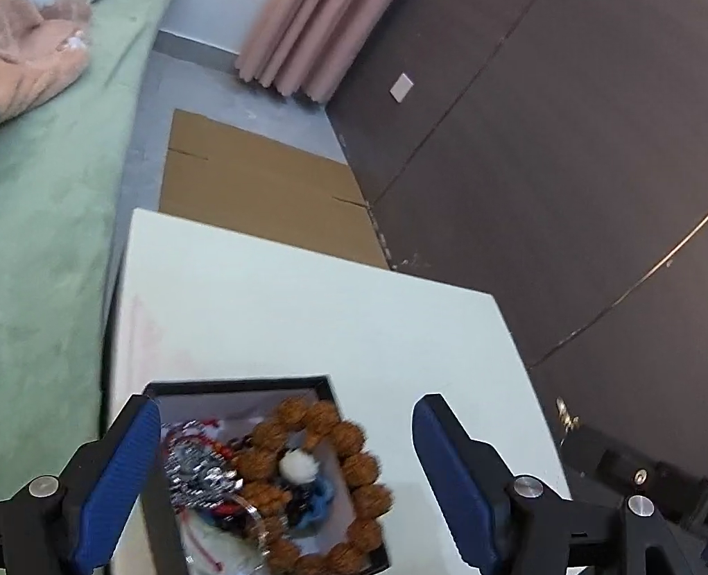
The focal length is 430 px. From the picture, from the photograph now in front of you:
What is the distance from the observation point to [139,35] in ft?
1.671

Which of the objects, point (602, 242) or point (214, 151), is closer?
point (602, 242)

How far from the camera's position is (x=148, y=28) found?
552mm

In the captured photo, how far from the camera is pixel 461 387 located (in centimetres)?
40.0

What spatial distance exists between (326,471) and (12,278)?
0.228 metres

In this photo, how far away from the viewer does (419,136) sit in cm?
125.3

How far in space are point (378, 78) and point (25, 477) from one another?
1.620 m

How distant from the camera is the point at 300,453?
0.671 ft

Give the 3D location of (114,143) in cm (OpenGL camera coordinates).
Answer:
(-22.7, 14.2, -34.8)

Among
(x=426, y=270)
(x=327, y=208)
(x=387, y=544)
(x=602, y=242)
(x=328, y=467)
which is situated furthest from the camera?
(x=327, y=208)

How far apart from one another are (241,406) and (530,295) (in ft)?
2.602

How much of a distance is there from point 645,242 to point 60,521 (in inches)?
34.48

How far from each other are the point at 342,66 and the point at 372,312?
148.5cm

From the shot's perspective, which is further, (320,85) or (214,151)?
(320,85)

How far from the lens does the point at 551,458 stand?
412mm

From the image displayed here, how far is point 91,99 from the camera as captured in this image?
14.15 inches

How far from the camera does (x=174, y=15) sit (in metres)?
1.292

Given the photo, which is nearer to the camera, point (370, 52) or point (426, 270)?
point (426, 270)

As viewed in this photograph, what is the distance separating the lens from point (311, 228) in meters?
1.187

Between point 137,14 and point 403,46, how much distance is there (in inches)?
42.27

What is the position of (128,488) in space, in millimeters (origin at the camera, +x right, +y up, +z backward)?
(-50, -47, -80)

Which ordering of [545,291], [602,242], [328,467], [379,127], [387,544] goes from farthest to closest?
[379,127], [545,291], [602,242], [387,544], [328,467]

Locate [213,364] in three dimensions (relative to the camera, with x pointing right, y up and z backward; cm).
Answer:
(-9.0, -5.1, -26.4)
